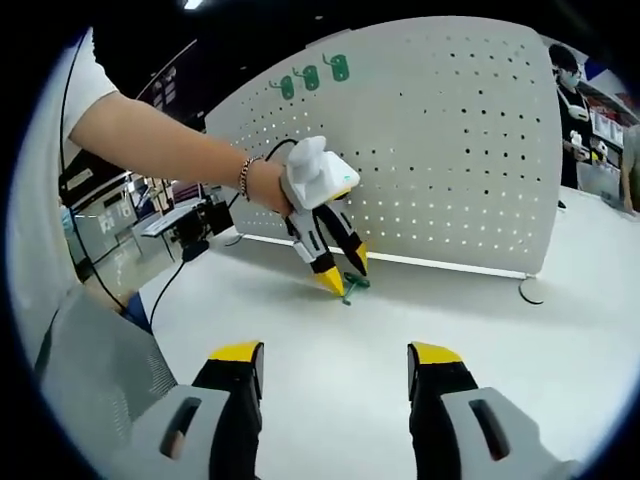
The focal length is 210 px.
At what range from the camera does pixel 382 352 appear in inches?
7.99

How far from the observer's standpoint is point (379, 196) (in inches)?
11.96

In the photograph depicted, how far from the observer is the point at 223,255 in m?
0.50

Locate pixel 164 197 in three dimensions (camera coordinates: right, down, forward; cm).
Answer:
(-373.6, -108.5, 353.8)

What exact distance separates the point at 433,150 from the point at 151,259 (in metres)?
3.72

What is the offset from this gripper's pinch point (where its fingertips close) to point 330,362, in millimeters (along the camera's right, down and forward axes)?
(-13, 70, 77)

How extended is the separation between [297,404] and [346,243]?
221 millimetres

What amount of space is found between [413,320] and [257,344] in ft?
0.64

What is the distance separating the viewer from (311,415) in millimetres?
150

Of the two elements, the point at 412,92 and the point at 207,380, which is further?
the point at 412,92

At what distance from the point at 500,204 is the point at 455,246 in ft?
0.31

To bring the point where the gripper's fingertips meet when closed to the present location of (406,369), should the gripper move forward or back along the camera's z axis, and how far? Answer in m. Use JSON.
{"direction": "forward", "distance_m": 0.049}

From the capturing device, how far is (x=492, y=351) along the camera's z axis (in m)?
0.16

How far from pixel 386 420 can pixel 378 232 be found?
26.9 cm

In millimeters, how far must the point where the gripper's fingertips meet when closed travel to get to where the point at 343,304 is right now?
156

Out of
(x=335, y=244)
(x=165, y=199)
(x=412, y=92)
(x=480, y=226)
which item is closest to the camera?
(x=412, y=92)

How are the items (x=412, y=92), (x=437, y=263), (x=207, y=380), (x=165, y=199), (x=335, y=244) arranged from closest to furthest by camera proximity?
(x=207, y=380)
(x=412, y=92)
(x=437, y=263)
(x=335, y=244)
(x=165, y=199)

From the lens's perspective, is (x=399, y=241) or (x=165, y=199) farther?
(x=165, y=199)

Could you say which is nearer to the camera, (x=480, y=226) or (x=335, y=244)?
(x=480, y=226)

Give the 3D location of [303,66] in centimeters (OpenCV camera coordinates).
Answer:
(-4.5, -28.3, 24.1)

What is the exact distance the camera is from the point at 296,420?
147mm

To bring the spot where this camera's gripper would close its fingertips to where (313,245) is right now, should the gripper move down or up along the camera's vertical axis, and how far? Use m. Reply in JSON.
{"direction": "up", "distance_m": 0.056}

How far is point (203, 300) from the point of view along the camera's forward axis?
0.34 m

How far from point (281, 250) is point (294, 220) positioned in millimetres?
219

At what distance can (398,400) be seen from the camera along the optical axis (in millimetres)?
149

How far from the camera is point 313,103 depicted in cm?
27.4

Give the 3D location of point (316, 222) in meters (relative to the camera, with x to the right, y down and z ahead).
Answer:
(-0.020, -0.030, 0.272)
